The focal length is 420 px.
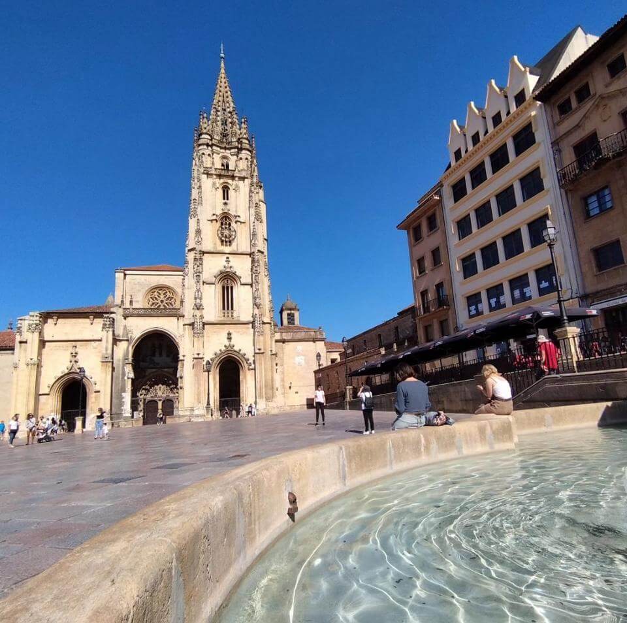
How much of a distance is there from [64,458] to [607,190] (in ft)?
72.8

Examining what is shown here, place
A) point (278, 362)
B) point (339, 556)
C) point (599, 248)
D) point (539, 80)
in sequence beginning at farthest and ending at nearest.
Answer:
point (278, 362) > point (539, 80) > point (599, 248) > point (339, 556)

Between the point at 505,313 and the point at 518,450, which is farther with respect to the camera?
the point at 505,313

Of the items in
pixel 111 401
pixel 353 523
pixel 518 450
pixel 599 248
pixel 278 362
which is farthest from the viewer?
pixel 278 362

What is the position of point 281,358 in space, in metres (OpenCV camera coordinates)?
(-3.44, 5.04, 44.94)

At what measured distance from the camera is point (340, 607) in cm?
227

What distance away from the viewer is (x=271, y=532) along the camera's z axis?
3090 mm

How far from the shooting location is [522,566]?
2.58 m

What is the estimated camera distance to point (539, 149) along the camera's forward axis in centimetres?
2155

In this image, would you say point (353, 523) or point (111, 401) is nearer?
point (353, 523)

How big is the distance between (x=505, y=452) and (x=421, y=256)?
2647 centimetres

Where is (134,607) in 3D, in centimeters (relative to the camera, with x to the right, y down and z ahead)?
(-51, 84, 120)

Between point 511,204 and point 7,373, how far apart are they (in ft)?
140

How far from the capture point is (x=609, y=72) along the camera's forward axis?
1850 centimetres

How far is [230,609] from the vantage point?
2.19m

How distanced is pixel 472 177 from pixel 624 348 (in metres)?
17.9

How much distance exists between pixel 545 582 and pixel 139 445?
1212cm

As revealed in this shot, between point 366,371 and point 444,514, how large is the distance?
22821mm

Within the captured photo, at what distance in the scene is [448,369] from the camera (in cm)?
1853

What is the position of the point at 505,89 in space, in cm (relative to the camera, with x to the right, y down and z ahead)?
(1121, -1292, 2459)

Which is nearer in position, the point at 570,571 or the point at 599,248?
the point at 570,571

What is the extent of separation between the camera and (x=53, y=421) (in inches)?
1099

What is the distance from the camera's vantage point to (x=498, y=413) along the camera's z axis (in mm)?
7328
